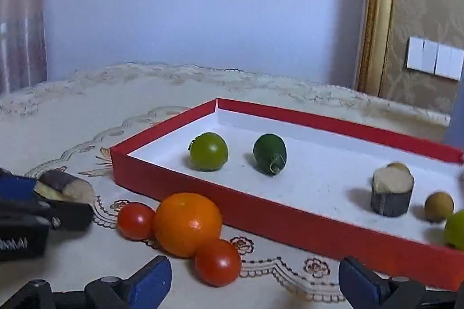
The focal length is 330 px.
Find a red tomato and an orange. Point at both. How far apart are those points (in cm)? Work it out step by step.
Red tomato: pixel (218, 261), depth ≈ 18.1 cm
Orange: pixel (188, 219), depth ≈ 19.6 cm
Offset in the image plane ≈ 2.9 cm
Depth offset = 19.6 - 18.1 = 1.5 cm
Total distance = √(offset in the image plane² + depth offset²) = √(2.9² + 1.5²) = 3.3 cm
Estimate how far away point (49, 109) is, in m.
0.464
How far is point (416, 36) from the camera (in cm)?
77.5
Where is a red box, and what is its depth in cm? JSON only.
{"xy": [331, 143], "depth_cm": 36.7}
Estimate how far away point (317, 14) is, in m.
0.896
